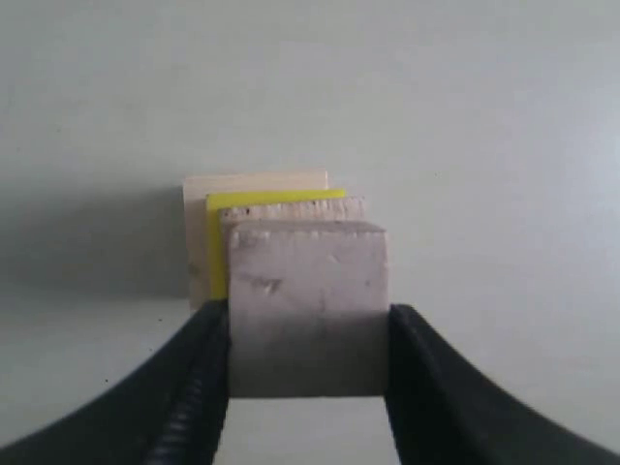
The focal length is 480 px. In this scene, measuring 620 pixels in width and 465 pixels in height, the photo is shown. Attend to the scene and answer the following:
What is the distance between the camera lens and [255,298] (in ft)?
0.36

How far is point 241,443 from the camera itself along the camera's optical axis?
6.2 centimetres

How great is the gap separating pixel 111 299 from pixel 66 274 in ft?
0.11

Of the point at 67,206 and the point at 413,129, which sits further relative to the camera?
the point at 413,129

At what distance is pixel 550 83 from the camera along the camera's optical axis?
378mm

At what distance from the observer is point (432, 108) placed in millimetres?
362

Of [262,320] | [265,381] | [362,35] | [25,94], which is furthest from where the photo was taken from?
[362,35]

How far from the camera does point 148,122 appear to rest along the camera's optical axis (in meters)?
0.33

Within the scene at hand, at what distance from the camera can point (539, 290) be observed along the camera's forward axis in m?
0.38

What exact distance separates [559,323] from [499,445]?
366 millimetres

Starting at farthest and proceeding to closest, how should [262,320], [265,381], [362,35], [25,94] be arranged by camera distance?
[362,35] > [25,94] > [262,320] > [265,381]

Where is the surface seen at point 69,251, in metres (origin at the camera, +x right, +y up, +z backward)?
(-0.159, -0.027, -0.321)

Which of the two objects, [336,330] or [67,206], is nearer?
[336,330]

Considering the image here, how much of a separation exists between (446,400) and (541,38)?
0.38 m

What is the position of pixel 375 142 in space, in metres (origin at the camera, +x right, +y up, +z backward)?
(0.050, 0.051, -0.355)

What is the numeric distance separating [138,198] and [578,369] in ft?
1.19

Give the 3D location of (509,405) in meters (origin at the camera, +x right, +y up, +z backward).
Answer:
(0.031, -0.030, -0.073)

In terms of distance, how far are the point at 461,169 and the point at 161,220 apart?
0.23 meters

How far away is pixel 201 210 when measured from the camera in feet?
0.84

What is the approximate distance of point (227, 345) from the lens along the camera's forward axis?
0.11m

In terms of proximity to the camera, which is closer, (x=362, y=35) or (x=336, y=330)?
(x=336, y=330)

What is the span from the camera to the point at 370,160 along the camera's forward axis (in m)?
0.35

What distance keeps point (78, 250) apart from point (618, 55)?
0.44 metres
